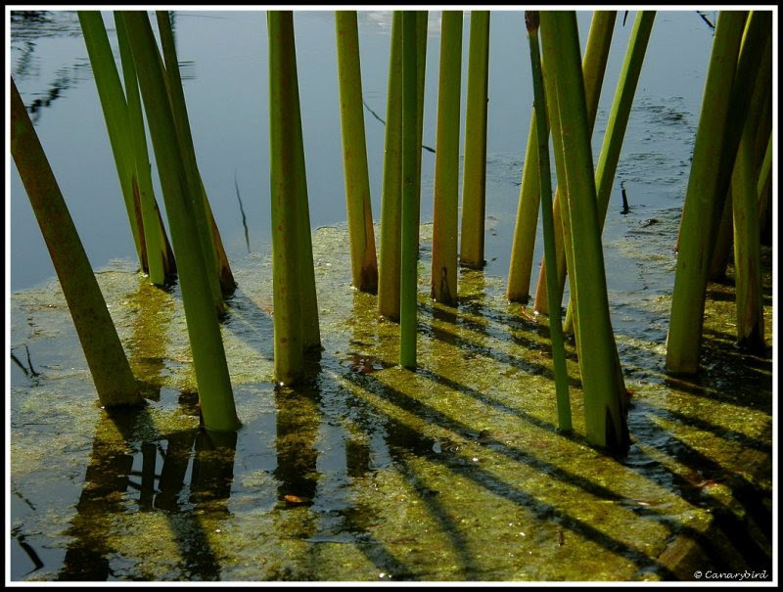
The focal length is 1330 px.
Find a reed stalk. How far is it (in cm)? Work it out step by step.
Pixel: (587, 243)
Opposite edges: (561, 14), (611, 448)
Span in pixels = √((611 - 561)² + (448 - 14)²) = 437 px
Actual span ≈ 42.0 cm
Depth = focal length × actual span / span in pixels = 1330 × 42.0 / 437 = 127.8 cm
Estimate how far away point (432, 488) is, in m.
1.315
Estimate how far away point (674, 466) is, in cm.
134.2
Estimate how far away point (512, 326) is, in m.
1.702
